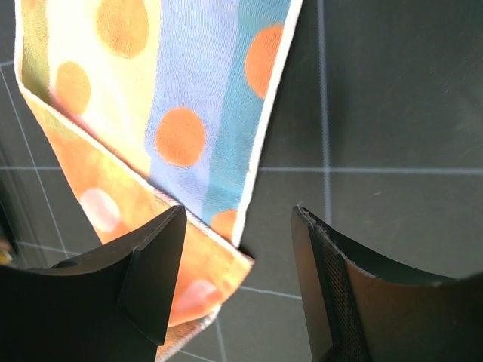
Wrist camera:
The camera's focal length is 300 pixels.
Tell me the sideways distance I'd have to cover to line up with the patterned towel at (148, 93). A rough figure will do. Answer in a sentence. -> The lateral shift required before the jaws line up with the patterned towel at (148, 93) is 7 cm left.
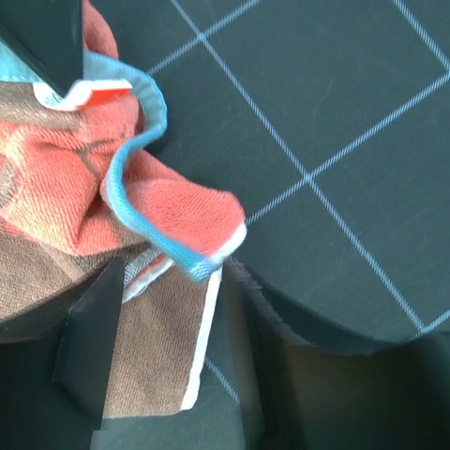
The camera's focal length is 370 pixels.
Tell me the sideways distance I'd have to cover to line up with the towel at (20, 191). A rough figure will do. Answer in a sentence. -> The lateral shift required before the jaws line up with the towel at (20, 191) is 6 cm left.
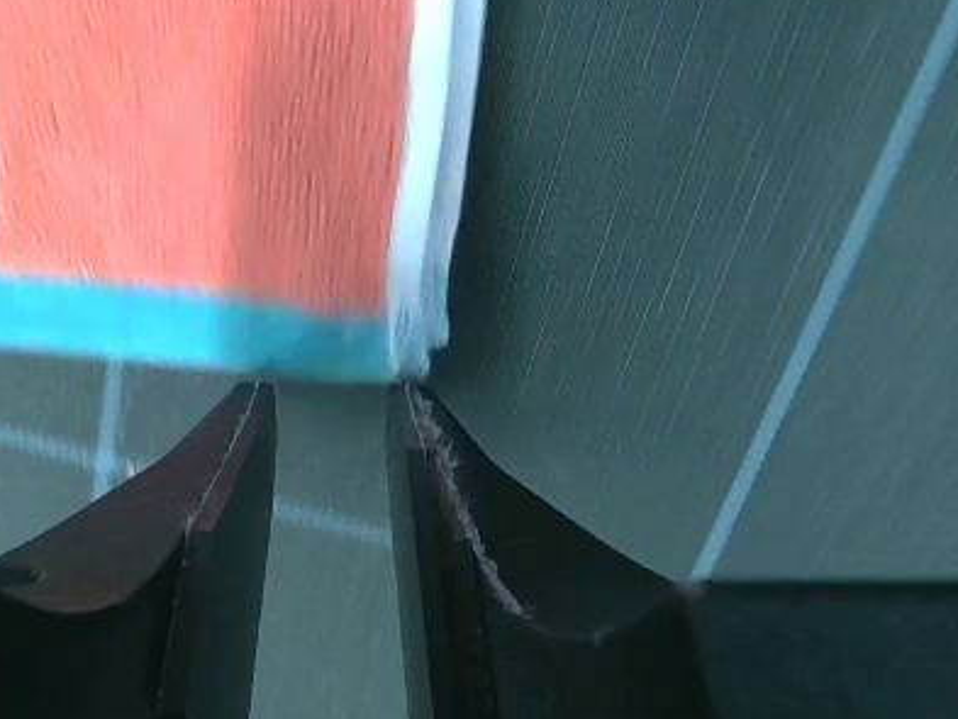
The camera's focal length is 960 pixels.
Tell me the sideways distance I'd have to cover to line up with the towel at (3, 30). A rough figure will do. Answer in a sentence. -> The lateral shift required before the jaws line up with the towel at (3, 30) is 5 cm left.
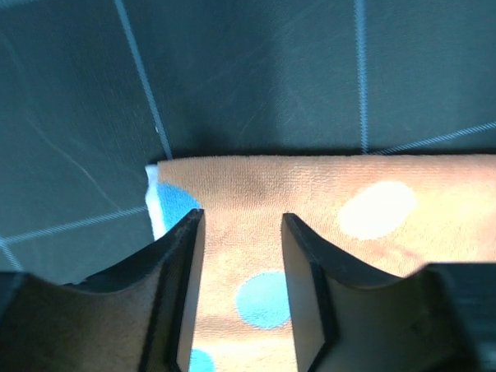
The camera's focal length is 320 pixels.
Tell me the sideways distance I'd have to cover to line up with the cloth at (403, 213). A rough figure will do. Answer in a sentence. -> The lateral shift required before the jaws line up with the cloth at (403, 213) is 10 cm right.
